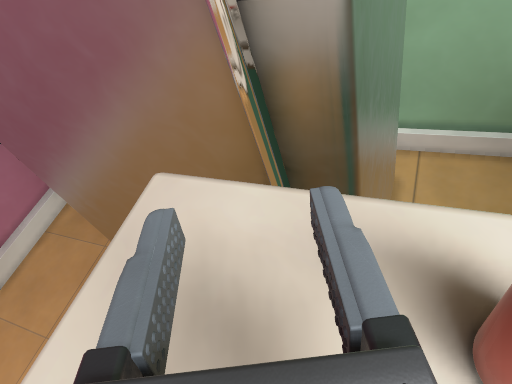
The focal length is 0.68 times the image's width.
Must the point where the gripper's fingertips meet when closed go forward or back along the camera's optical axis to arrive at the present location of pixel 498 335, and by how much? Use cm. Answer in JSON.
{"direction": "forward", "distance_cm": 2.9}

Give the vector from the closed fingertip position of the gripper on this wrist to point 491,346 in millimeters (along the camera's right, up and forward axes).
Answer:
(117, -66, 39)

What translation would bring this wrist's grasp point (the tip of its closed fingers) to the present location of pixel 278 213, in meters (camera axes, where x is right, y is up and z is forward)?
(0.023, -0.010, 0.171)

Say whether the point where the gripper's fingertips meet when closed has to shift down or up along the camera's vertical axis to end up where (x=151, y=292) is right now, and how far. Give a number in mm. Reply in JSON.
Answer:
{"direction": "down", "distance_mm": 19}

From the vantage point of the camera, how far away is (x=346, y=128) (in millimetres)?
421

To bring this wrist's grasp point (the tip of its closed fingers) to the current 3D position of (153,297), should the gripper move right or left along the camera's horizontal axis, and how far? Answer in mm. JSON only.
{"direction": "left", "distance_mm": 24}

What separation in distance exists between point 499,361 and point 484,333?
0.018m

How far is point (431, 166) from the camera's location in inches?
56.21

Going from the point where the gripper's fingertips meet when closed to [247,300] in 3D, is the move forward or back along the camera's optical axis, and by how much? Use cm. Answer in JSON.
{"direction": "forward", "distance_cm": 13.0}

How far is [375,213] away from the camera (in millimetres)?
277

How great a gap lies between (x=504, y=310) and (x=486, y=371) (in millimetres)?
52

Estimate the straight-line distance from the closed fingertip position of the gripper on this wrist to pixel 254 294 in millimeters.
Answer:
148

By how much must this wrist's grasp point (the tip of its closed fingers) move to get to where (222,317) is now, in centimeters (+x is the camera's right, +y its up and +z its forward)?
(-2.0, -8.3, 12.6)

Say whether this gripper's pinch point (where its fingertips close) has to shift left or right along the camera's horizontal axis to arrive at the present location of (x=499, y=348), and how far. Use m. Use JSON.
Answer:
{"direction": "right", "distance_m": 0.115}

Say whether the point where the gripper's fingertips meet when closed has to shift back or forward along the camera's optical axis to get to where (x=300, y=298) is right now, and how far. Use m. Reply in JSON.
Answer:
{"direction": "forward", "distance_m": 0.120}

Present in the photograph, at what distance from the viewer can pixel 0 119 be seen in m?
0.711

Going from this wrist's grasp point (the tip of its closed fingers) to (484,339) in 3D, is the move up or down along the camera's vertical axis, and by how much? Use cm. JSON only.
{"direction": "down", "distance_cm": 6.7}

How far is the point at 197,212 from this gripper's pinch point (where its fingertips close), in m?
0.201

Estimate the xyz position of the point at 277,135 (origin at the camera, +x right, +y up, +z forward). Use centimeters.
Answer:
(2.9, 7.5, 46.9)
